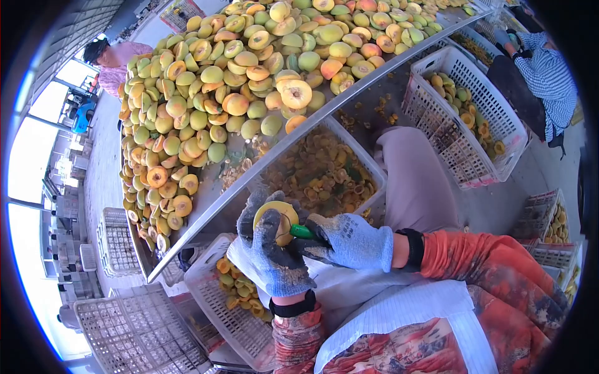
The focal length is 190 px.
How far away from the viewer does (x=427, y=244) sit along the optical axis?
0.676 ft

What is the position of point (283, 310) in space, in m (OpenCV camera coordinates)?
(-0.026, 0.168, 0.233)

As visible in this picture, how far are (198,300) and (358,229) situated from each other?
0.81 metres

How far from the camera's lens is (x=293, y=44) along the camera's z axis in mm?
415

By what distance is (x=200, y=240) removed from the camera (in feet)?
2.13

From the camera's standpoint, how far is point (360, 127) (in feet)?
2.71

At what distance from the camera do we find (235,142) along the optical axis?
0.51m

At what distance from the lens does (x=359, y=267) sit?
0.23m

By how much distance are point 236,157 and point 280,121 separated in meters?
0.15

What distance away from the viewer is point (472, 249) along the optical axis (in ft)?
0.56

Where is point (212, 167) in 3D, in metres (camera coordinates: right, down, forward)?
(-0.265, -0.072, 0.523)

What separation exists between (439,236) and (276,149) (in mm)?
355

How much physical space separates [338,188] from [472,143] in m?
0.52

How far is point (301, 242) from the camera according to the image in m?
0.25

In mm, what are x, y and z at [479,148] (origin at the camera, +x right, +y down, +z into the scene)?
(580, -143, 406)

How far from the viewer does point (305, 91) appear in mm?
398
